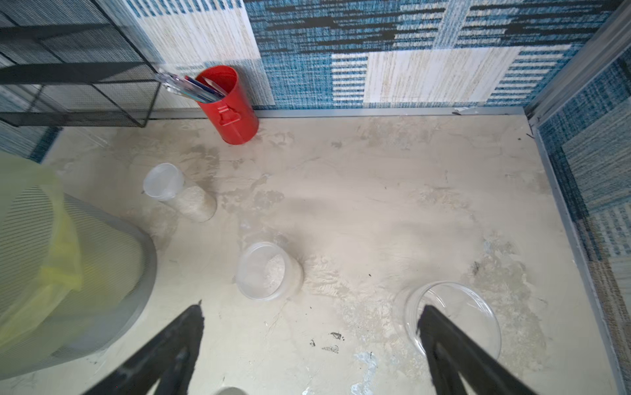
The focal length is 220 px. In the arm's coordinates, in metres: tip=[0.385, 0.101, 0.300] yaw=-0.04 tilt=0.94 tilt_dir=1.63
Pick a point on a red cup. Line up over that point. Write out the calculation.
Red cup: at (231, 114)
Where the gripper would land: (336, 319)
Error right in the image ≈ -0.187 m
Error up in the image ≈ 0.327 m
Image right, in the arm's axes = (cos(yaw), sin(yaw)) = (cos(-0.04), sin(-0.04)) = (0.999, -0.040)
Image up, in the arm's axes = (-sin(yaw), cos(yaw)) = (0.040, 0.999)
Move = error right * image right + error up * image up = -0.187 * (0.999, -0.040) + 0.327 * (0.040, 0.999) = (-0.174, 0.334) m
New position = tip + move = (0.385, 0.101) + (-0.174, 0.334) = (0.211, 0.435) m
Length of the move = sqrt((-0.174)^2 + 0.334^2) = 0.377 m
Lined up already (within 0.02 m)? 0.377 >= 0.02, so no
